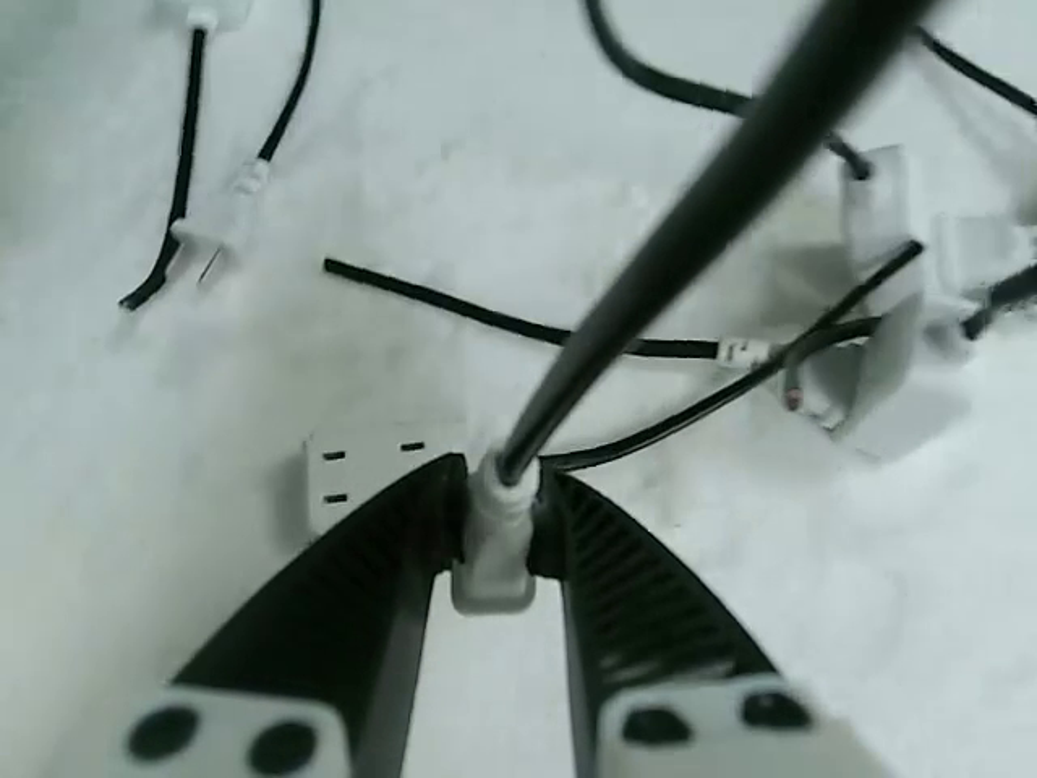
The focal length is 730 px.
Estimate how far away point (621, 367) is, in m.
0.23
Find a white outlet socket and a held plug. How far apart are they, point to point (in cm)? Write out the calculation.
White outlet socket: pixel (360, 470), depth ≈ 22.0 cm
Held plug: pixel (490, 559), depth ≈ 12.3 cm
Gap in the image plane ≈ 4.5 cm
Depth gap = 22.0 - 12.3 = 9.7 cm
Total distance = sqrt(gap in the image plane^2 + depth gap^2) = sqrt(4.5^2 + 9.7^2) = 10.7 cm
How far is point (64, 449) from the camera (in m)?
0.23
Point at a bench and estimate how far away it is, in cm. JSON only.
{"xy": [132, 650], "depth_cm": 20.3}
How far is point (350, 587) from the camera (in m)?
0.10
